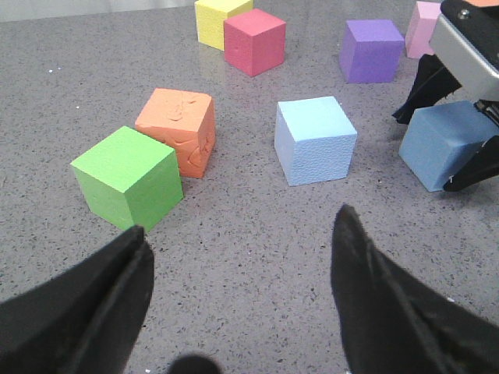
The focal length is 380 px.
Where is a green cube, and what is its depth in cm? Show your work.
Location: (127, 174)
Edges: (104, 139), (160, 220)
Size in pixels = √((160 - 104)² + (220 - 139)²) = 98 px
Physical size ≈ 8.4 cm
Depth = focal length · physical size / size in pixels = 380 · 8.4 / 98 = 32.6 cm
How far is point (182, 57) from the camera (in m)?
0.558
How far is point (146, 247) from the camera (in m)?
0.104
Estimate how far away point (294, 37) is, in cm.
60.5
